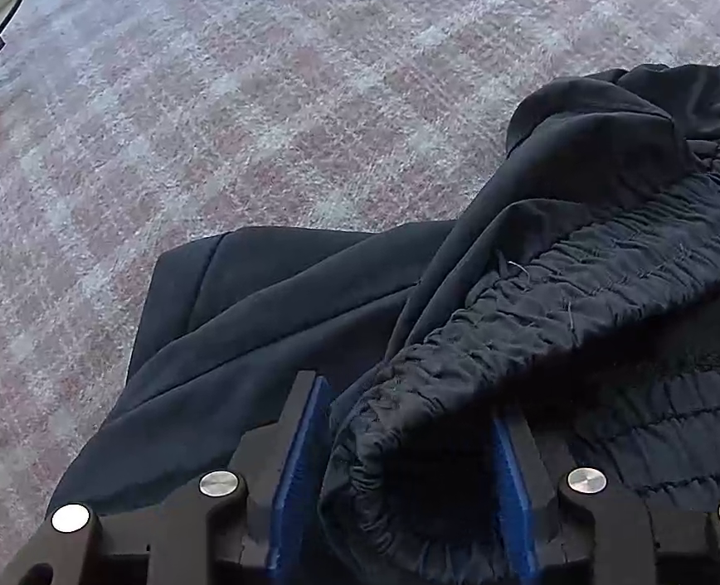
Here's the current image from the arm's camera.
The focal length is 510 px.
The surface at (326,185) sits 0.200 m from the camera.
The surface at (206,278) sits 0.175 m from the camera.
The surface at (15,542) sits 0.167 m from the camera.
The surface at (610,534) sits 0.062 m from the camera.
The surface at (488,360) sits 0.104 m from the camera.
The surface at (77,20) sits 0.232 m from the camera.
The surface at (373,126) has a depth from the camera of 0.205 m.
